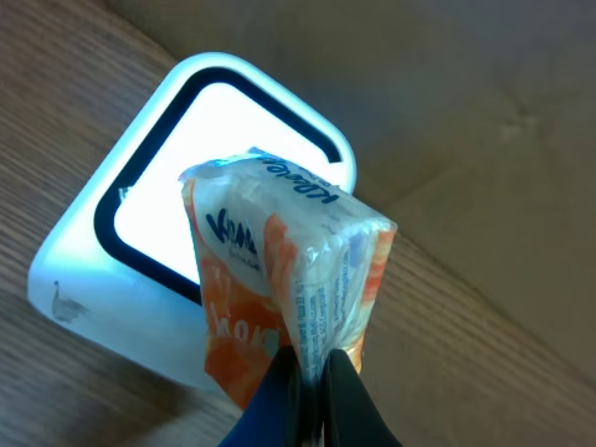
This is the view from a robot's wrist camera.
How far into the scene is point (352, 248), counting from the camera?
0.073 m

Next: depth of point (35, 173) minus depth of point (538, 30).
0.036 m

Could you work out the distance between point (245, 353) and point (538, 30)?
0.171 m

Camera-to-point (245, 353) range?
0.104 m

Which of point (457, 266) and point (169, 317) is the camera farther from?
point (457, 266)

